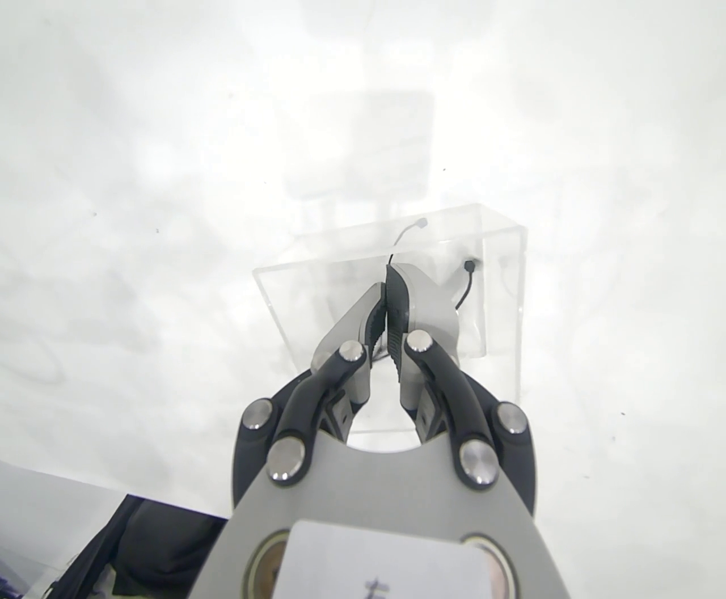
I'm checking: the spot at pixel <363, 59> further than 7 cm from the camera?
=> Yes.
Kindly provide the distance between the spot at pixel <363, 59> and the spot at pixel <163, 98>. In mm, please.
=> Around 88 mm.
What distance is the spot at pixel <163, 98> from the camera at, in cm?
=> Around 10.9 cm.
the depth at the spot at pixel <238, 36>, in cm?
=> Around 9.8 cm.
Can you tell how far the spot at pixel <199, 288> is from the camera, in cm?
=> Around 14.8 cm.
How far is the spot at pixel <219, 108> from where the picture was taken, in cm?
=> Around 10.9 cm.
